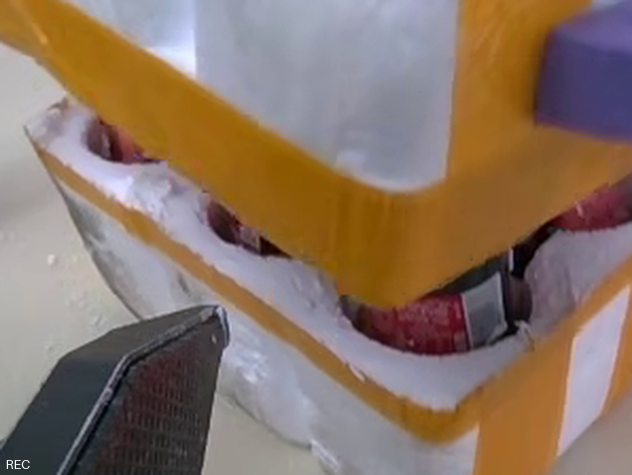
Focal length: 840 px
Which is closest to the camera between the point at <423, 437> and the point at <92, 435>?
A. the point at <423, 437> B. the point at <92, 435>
B. the point at <92, 435>
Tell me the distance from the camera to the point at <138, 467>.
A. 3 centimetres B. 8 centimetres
B. 8 centimetres
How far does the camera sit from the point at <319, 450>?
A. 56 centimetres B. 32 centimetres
B. 32 centimetres
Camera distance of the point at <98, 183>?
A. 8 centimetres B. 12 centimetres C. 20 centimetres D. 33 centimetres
D. 33 centimetres
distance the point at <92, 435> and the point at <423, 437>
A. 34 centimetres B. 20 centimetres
B. 20 centimetres
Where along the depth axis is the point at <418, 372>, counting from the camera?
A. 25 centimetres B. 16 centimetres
A. 25 centimetres
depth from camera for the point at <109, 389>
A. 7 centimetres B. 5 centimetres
A. 7 centimetres
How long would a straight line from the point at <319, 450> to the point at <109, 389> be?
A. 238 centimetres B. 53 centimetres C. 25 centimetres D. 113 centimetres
C. 25 centimetres
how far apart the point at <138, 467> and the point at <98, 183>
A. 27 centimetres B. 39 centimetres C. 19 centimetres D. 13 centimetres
A. 27 centimetres
